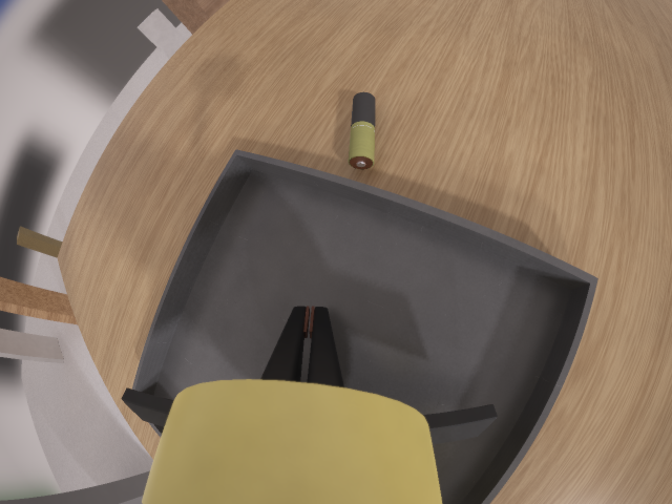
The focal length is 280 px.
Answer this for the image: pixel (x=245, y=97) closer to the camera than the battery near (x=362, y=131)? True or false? False
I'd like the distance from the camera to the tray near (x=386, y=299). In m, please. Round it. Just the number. 0.13
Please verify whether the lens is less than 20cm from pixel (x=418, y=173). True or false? True
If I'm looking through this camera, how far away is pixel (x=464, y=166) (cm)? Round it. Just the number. 14
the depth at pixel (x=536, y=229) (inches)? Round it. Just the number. 5
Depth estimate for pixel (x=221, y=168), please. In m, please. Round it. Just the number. 0.19
